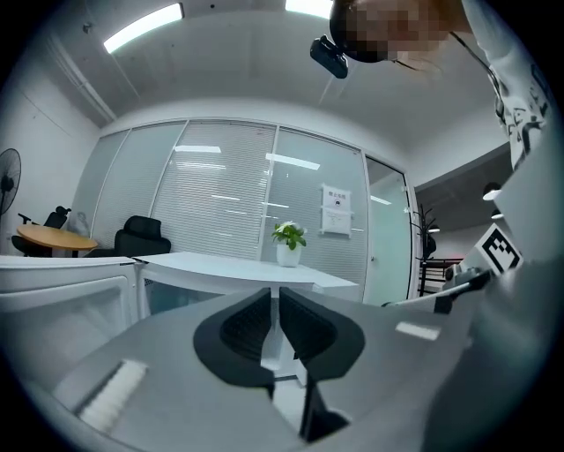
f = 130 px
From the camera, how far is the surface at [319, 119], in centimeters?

Roughly 142.2 centimeters.

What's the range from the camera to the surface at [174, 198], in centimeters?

The depth is 100.7 centimeters.

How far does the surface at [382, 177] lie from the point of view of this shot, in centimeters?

The surface at [382, 177] sits about 150.0 centimeters away.

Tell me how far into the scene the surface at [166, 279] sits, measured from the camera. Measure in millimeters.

The camera is 186 millimeters from the surface at [166, 279].

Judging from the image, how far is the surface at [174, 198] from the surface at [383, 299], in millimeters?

2585 millimeters

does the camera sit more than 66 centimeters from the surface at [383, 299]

yep

